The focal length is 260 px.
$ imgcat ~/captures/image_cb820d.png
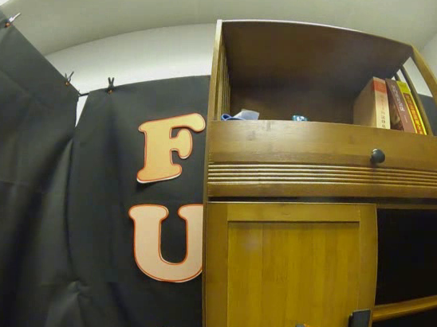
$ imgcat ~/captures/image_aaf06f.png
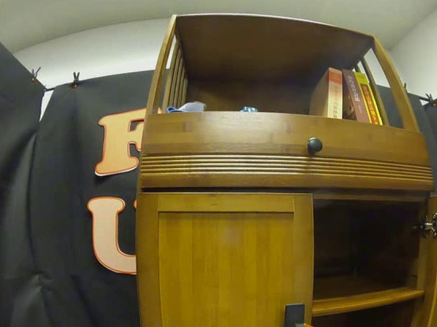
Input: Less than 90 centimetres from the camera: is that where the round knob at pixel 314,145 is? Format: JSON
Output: {"value": true}
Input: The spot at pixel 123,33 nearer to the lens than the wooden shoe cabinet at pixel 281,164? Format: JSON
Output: {"value": false}
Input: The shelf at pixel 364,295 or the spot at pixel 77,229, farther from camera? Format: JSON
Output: {"value": "spot at pixel 77,229"}
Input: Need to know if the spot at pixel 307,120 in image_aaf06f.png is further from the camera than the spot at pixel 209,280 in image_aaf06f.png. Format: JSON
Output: {"value": true}
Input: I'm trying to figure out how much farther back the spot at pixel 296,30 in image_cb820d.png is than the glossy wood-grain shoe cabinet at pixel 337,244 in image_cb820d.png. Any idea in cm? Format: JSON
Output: {"value_cm": 31.4}
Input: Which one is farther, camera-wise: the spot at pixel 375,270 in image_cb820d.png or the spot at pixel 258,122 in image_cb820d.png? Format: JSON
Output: {"value": "spot at pixel 258,122 in image_cb820d.png"}
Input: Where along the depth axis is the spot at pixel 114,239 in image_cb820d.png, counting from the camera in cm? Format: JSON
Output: {"value_cm": 90.9}
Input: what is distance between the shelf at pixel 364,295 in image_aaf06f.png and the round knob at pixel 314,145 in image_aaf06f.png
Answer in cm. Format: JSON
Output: {"value_cm": 35.5}
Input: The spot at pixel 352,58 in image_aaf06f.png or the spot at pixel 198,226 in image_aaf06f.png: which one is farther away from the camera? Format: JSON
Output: {"value": "spot at pixel 352,58 in image_aaf06f.png"}
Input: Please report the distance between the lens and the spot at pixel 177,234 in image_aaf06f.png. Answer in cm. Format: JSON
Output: {"value_cm": 36.7}
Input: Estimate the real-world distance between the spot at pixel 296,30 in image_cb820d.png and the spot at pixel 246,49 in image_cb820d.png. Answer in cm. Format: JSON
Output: {"value_cm": 18.3}
